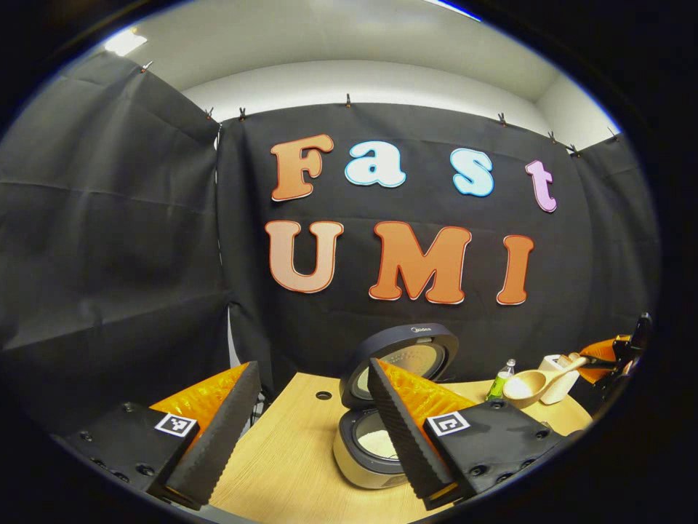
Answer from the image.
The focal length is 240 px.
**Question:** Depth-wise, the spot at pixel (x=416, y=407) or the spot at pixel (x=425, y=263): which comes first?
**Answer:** the spot at pixel (x=416, y=407)

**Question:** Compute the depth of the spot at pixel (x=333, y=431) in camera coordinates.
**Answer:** 50.9 cm

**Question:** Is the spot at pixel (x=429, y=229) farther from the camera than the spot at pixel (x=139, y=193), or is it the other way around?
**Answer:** the spot at pixel (x=429, y=229)

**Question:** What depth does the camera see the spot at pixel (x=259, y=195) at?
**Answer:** 95.7 cm

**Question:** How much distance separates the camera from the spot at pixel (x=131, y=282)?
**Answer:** 47.0 cm

